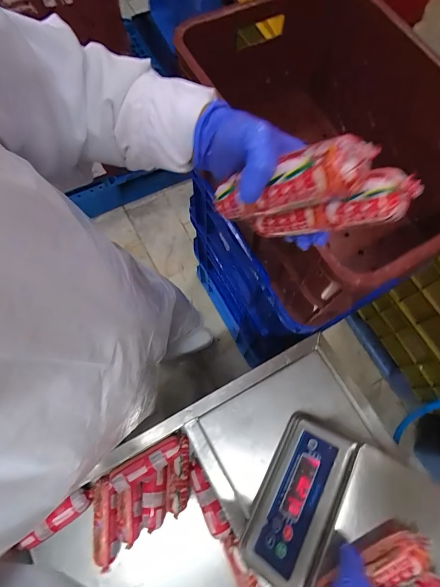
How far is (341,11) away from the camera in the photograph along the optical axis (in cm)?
52.9

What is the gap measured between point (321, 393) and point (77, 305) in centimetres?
47.9

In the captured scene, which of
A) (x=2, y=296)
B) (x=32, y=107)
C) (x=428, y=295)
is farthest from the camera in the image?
(x=428, y=295)

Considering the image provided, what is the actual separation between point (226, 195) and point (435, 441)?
3.763ft

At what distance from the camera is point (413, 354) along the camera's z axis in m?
1.028

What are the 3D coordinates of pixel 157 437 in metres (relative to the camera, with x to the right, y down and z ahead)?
(-0.107, 0.247, 0.557)

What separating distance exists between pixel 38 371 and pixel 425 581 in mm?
470

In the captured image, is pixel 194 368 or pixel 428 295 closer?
pixel 428 295

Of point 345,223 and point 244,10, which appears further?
point 244,10

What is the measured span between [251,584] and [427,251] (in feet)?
1.957

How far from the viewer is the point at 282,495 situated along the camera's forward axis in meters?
0.484

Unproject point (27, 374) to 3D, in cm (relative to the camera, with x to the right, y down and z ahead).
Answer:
(-12.0, 5.1, 20.4)

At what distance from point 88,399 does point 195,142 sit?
248mm

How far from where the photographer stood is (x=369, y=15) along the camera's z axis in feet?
1.693

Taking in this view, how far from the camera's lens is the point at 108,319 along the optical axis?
0.961 ft

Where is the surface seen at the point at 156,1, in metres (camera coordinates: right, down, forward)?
(-0.302, -1.388, 1.550)

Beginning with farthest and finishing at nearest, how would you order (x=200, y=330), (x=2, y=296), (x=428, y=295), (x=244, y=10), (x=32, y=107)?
(x=200, y=330)
(x=428, y=295)
(x=244, y=10)
(x=32, y=107)
(x=2, y=296)

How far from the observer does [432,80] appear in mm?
584

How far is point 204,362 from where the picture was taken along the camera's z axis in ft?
4.329

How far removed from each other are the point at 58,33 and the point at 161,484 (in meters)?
0.668

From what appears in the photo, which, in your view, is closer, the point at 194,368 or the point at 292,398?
the point at 292,398

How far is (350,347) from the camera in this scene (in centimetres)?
137.5

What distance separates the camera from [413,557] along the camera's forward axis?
14.43 inches
